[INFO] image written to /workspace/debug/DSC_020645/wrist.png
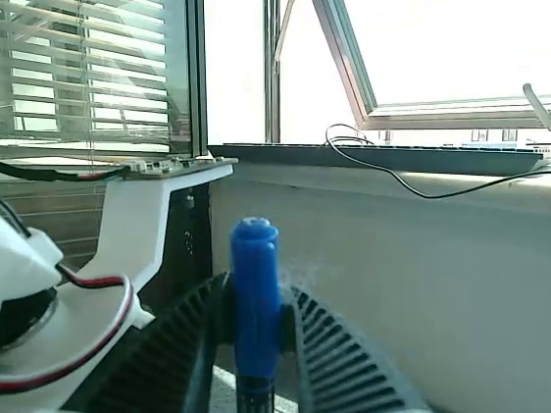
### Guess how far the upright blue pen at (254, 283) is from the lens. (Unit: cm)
11.5 cm.

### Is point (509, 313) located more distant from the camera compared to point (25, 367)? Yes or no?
Yes.

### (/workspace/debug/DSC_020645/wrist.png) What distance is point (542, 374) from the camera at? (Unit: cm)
43.2 cm.

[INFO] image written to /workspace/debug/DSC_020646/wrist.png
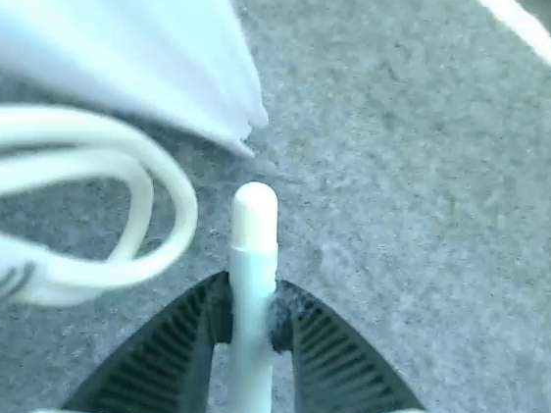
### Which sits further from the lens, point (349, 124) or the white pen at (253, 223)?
Point (349, 124).

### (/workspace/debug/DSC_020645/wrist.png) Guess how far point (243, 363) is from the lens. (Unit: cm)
12.2 cm.

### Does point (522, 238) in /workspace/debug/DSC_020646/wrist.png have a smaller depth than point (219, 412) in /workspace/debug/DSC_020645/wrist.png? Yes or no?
Yes.

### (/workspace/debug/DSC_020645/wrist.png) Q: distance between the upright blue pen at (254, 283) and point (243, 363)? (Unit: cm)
2.5 cm.

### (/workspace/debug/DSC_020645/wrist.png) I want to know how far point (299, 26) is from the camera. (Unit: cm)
97.1 cm.

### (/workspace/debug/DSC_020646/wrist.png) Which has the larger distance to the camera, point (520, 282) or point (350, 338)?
Point (520, 282).

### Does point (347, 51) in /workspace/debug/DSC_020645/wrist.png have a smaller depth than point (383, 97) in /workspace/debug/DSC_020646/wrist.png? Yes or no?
No.

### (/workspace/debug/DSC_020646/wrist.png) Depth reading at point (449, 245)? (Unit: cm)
23.0 cm.

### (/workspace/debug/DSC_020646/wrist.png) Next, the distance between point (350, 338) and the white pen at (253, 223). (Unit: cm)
3.7 cm.

